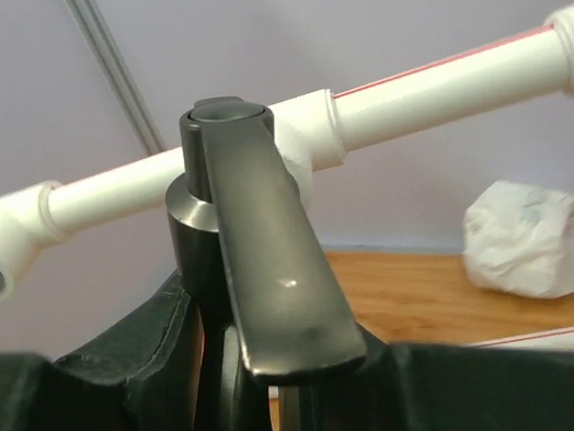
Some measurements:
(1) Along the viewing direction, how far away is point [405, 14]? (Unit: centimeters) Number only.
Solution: 55.9
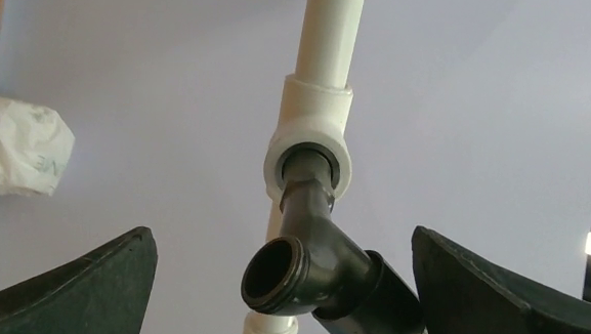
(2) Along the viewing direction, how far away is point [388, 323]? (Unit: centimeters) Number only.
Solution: 12.6
